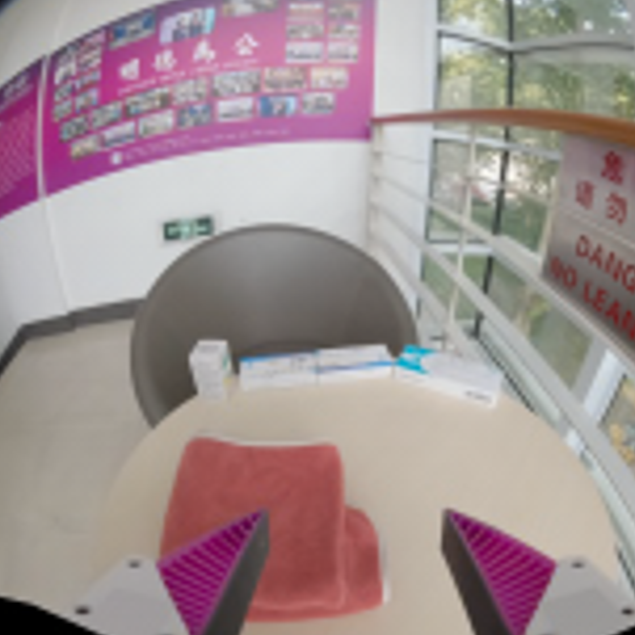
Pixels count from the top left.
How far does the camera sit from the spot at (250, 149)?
Close to 79 in.
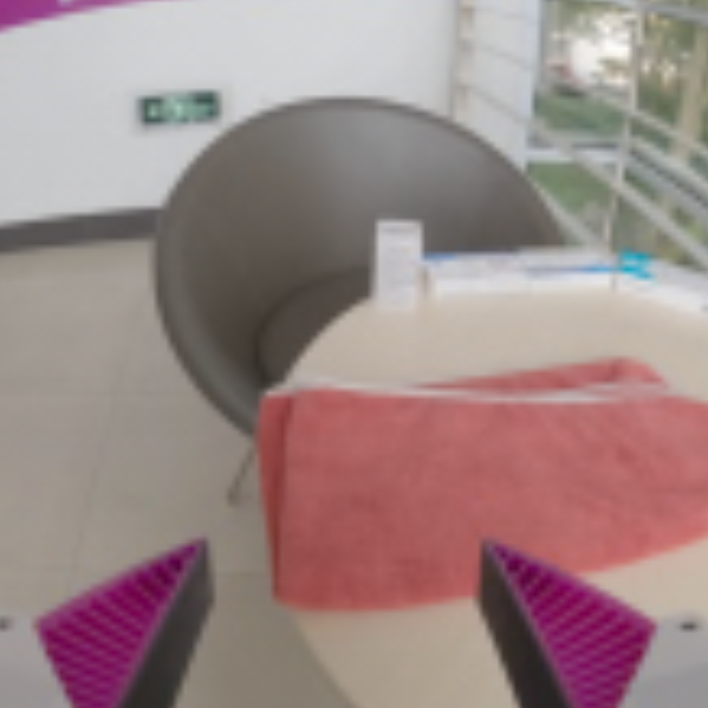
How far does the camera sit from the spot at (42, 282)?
Close to 83 in.
